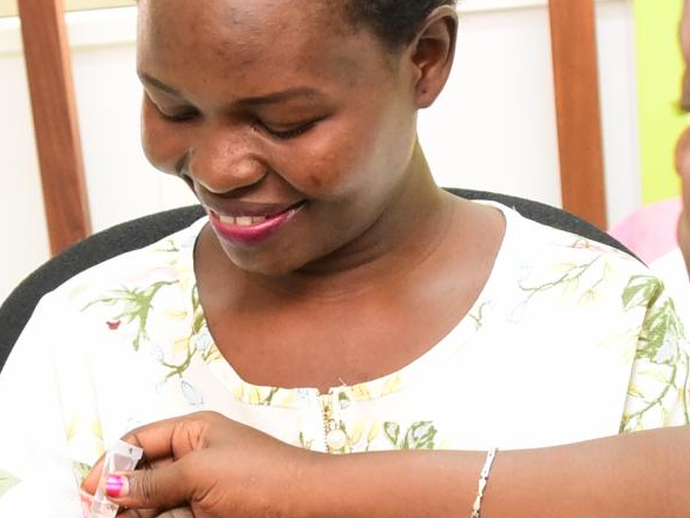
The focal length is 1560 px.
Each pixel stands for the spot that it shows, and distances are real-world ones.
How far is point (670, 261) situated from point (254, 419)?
1.50 metres

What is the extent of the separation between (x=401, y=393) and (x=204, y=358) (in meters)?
0.21

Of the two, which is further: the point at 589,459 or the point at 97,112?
the point at 97,112

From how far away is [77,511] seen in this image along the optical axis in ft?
4.91

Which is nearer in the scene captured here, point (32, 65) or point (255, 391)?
point (255, 391)

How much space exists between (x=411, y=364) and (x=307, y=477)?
0.62ft

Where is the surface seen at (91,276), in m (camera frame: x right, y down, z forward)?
(-0.27, 0.02, 1.62)

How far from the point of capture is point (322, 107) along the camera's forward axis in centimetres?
138

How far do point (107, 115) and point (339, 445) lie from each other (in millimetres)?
2802

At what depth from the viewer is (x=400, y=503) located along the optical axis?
1.32 metres

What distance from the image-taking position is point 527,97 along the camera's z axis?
402 cm

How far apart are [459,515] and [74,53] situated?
9.91ft

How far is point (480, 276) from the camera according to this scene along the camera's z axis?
1.54 meters

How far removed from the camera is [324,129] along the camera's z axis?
1.38 m

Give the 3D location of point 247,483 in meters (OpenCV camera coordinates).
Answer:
(-0.09, 0.20, 1.36)

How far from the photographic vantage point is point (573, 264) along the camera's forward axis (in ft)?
5.04

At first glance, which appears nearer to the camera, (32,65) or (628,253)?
(628,253)

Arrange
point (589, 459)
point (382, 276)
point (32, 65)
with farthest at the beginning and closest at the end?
point (32, 65)
point (382, 276)
point (589, 459)

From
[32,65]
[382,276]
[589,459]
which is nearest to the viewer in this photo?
[589,459]

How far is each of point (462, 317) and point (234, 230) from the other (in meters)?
0.24

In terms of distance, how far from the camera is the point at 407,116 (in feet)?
4.85

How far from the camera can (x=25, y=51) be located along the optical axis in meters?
3.82

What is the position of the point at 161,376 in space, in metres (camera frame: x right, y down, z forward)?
(-0.18, 0.12, 1.53)
